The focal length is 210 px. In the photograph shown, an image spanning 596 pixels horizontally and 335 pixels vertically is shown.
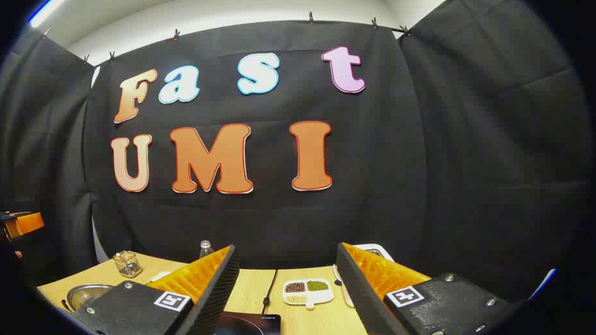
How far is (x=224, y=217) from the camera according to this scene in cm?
80.7

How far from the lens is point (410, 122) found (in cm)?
82.7

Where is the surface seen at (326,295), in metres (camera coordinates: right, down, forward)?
(0.099, 0.458, 0.529)

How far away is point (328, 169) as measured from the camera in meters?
0.825

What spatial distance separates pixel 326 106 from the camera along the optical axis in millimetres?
826

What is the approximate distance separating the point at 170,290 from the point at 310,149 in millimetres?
774

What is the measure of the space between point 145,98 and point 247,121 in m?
0.595

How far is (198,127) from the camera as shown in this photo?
0.803m

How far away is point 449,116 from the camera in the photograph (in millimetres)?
680

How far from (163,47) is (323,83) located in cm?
95.3

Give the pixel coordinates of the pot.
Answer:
[86,294]

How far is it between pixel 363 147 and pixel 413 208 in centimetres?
40.7

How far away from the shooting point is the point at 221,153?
805 mm

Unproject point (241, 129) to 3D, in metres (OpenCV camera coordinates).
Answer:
(-0.231, -0.174, 0.809)

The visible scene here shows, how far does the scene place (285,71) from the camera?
2.715 ft

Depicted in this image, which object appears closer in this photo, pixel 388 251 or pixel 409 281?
pixel 409 281

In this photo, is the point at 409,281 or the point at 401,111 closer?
the point at 409,281

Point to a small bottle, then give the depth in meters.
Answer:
(205,248), 0.564 meters

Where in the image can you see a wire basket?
(127,263)
